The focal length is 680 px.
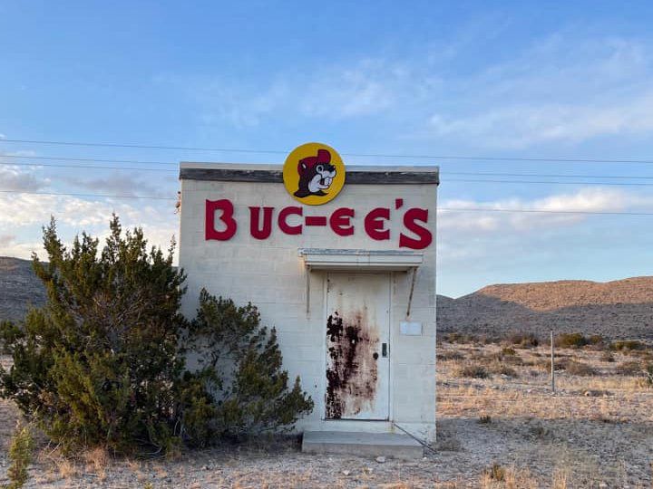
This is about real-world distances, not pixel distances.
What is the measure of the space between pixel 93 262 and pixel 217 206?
2.25 m

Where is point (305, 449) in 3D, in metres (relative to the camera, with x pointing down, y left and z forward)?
(2.92, 0.31, 9.61)

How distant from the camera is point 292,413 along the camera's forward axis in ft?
31.8

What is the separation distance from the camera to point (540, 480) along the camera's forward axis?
8.57 m

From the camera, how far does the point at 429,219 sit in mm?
10697

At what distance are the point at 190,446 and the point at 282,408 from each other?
1.42 metres

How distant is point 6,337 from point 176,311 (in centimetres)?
246

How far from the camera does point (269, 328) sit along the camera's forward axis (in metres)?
10.5

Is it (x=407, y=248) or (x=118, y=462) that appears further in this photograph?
(x=407, y=248)

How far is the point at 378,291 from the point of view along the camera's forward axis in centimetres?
1075

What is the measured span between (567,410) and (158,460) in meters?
8.97

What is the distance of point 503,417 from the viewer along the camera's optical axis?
13381 millimetres

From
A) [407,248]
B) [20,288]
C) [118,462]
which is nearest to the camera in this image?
[118,462]

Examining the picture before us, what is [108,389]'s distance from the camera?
8.95 m

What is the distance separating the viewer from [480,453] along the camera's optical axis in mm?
10076

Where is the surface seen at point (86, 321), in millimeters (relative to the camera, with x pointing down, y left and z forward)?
(1064, 3331, 9240)

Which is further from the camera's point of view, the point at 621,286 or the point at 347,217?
the point at 621,286

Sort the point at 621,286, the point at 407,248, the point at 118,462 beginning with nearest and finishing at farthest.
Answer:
the point at 118,462 < the point at 407,248 < the point at 621,286

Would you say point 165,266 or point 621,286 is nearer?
point 165,266

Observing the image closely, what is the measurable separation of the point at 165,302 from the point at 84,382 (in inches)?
65.4

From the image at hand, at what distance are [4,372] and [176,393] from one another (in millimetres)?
2520

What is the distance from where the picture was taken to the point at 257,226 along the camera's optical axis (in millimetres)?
10634

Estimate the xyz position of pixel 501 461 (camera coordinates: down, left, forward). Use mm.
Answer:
(3039, -2439, 9560)
